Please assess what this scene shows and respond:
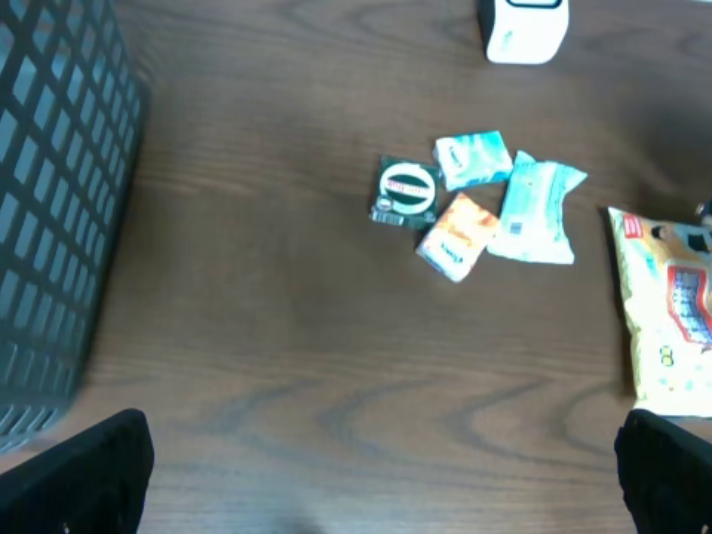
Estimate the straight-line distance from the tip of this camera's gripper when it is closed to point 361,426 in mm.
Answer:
342

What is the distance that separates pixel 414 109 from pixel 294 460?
0.39 meters

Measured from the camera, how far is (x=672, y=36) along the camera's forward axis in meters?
0.62

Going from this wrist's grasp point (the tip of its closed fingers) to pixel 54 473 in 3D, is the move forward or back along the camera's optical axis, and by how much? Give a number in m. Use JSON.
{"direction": "back", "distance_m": 0.024}

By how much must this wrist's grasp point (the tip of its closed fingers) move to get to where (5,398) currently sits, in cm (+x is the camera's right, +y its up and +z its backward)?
(-20.6, -4.2, -19.0)

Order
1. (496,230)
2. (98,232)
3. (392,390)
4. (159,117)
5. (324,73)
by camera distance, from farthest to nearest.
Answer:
(324,73) > (159,117) > (496,230) > (392,390) > (98,232)

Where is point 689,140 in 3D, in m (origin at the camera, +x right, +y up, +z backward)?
(0.408, 0.155, -0.564)

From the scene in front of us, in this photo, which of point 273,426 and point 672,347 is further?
point 672,347

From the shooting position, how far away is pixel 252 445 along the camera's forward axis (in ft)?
1.34

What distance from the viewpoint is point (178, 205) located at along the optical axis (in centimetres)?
47.6

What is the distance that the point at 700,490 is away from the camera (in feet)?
0.22

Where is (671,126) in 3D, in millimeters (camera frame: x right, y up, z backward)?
(388, 172, -568)

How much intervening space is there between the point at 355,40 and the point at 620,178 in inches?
13.67

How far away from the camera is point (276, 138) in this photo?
0.51m

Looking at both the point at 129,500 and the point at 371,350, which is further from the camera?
the point at 371,350

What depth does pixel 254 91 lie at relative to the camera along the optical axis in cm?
53.0

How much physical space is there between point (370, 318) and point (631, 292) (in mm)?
258

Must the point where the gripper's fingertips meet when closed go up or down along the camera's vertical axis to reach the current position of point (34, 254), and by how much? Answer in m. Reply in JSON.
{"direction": "up", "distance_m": 0.041}

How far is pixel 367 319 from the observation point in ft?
1.49

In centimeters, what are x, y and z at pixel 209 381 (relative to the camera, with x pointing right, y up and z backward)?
(-12.6, -10.0, -42.3)

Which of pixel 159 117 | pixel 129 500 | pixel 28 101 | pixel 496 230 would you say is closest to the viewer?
pixel 129 500

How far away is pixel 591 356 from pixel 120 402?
43.1 centimetres

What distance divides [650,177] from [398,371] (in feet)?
1.24

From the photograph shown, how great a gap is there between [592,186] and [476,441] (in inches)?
12.23

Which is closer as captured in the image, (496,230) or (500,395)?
(500,395)

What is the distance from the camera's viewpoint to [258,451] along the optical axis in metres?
0.41

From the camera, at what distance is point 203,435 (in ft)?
1.34
